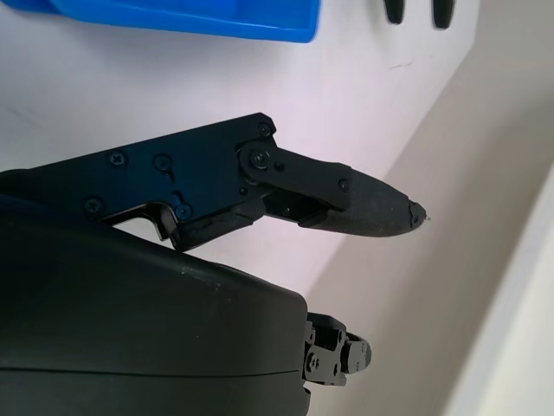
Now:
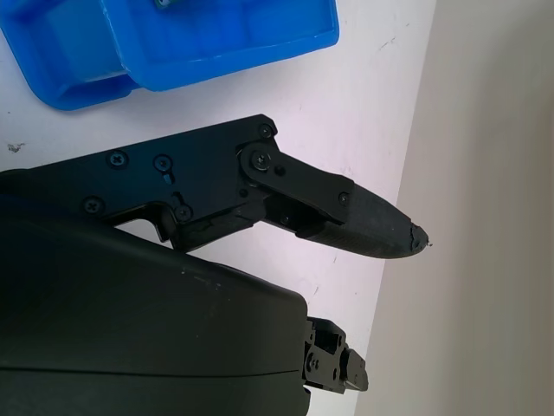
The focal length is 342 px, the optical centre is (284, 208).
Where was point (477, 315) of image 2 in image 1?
[388, 346]
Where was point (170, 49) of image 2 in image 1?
out of view
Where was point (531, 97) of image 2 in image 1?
[518, 169]
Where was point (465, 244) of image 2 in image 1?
[404, 280]
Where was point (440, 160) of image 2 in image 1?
[413, 196]
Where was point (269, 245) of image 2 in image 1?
hidden
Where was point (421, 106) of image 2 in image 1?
[417, 139]
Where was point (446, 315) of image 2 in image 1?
[361, 336]
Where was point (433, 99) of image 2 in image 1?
[430, 137]
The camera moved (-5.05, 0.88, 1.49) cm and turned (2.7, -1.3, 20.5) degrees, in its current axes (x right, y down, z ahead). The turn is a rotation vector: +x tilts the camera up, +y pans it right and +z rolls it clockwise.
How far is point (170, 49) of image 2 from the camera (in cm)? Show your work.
In image 1: out of view, so can't triangulate
Depth by eye ≈ 19.9 cm
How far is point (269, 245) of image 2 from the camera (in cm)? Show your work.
In image 1: hidden, so can't triangulate
Depth by eye ≈ 29.5 cm
